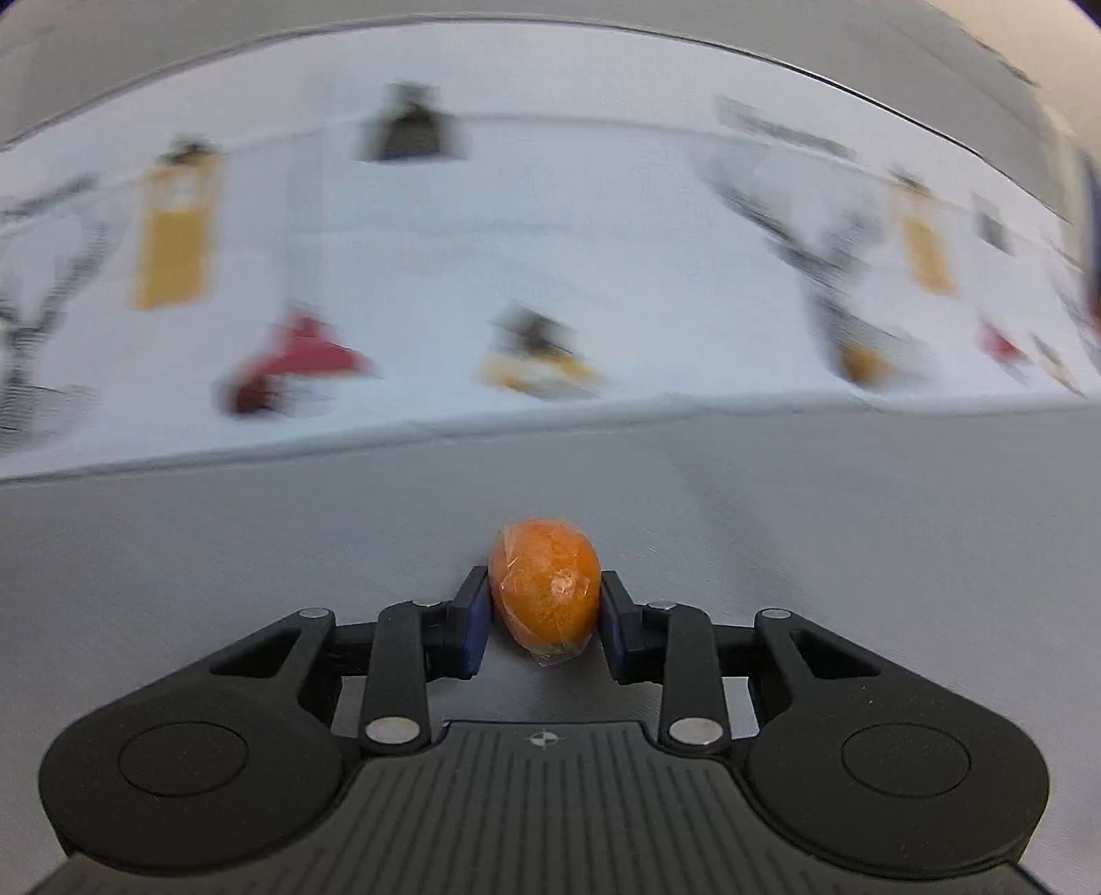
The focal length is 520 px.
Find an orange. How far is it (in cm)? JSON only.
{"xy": [544, 566], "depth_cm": 12.6}
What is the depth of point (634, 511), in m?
0.194
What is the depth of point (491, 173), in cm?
28.5
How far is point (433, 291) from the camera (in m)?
0.284
